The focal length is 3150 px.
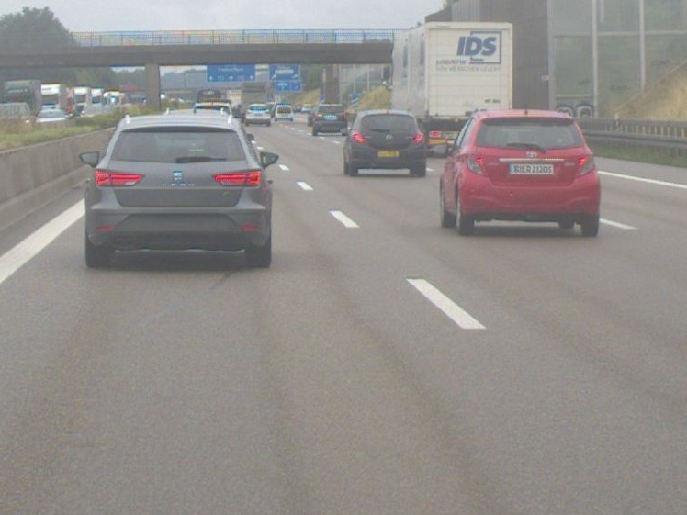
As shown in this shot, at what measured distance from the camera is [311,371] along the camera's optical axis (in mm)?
17883

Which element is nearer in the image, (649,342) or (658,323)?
(649,342)

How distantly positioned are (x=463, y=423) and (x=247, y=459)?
76.8 inches

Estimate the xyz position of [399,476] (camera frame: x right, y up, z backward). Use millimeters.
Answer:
(235, -913, -13255)

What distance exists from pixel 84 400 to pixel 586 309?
8.26 meters

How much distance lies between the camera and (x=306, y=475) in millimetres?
13018

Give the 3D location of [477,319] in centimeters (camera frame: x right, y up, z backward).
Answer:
(95, -43, -2231)

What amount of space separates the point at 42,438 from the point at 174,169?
1278cm

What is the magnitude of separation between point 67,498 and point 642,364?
6.98m

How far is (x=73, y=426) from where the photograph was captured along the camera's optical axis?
48.4ft

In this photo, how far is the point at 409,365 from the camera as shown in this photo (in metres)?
18.4

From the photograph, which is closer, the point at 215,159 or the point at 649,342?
the point at 649,342

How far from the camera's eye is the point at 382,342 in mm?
20019

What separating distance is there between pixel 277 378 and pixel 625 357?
8.65 ft

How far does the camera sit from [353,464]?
13.4 metres

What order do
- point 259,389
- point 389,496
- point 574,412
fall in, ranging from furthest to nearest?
point 259,389 → point 574,412 → point 389,496

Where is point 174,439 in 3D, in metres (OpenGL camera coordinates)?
(-0.76, -0.81, -14.16)

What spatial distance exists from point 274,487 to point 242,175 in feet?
48.7

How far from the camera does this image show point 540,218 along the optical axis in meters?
36.0

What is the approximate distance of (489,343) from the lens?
20.0m

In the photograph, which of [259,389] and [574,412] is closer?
[574,412]

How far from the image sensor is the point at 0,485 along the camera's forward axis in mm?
12609

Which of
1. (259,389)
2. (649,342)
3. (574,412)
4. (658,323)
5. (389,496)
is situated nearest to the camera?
(389,496)
